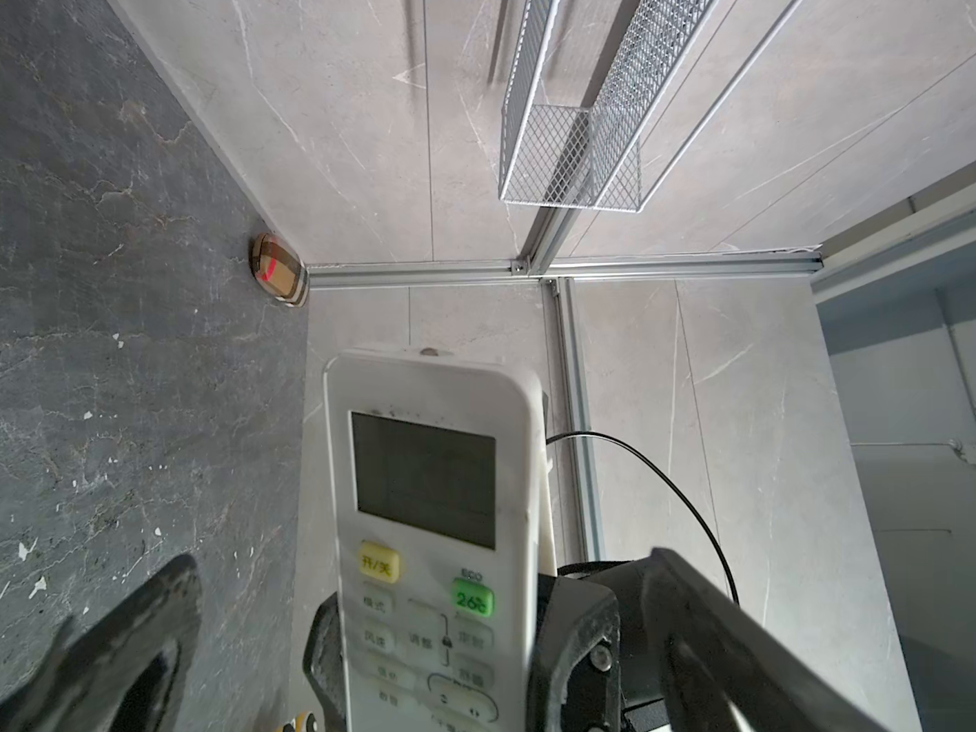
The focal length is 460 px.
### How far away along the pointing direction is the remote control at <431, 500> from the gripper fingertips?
It's 2.0 centimetres.

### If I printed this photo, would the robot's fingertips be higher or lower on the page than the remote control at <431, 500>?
In the photo, the robot's fingertips appear lower than the remote control at <431, 500>.

